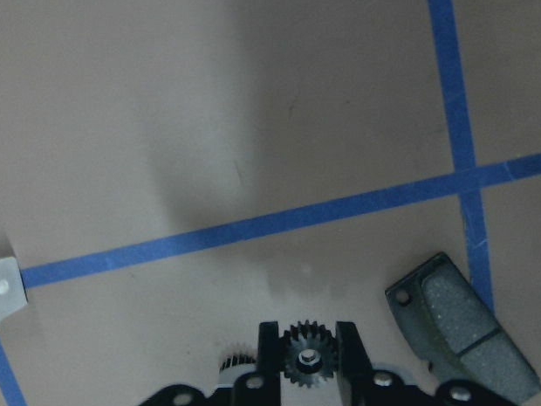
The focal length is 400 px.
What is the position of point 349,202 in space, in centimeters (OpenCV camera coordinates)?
(3.7, 0.0, 18.8)

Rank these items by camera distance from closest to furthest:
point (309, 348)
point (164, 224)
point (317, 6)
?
point (309, 348) < point (317, 6) < point (164, 224)

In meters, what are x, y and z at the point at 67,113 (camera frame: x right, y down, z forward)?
(-0.090, -0.040, 0.180)

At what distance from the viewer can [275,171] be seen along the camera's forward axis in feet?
0.608

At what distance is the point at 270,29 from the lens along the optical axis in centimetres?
17.2

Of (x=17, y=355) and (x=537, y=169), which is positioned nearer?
(x=537, y=169)

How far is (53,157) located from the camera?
0.185m

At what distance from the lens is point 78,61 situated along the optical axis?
17.5cm

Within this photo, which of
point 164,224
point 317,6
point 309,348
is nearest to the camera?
point 309,348

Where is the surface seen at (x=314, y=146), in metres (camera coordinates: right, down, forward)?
(0.020, -0.026, 0.183)

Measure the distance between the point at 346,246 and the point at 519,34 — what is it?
11.9cm

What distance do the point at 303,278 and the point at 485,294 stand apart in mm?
91

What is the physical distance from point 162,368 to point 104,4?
6.80 inches

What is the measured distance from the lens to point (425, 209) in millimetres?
189

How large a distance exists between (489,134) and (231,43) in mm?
122

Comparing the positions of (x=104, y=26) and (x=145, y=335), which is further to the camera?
(x=145, y=335)

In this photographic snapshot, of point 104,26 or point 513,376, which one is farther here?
point 513,376

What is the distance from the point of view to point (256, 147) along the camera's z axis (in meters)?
0.183

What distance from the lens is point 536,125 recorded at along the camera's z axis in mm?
181

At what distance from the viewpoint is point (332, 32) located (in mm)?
172

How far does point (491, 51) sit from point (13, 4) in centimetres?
20.5

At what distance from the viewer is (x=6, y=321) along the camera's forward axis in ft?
0.664
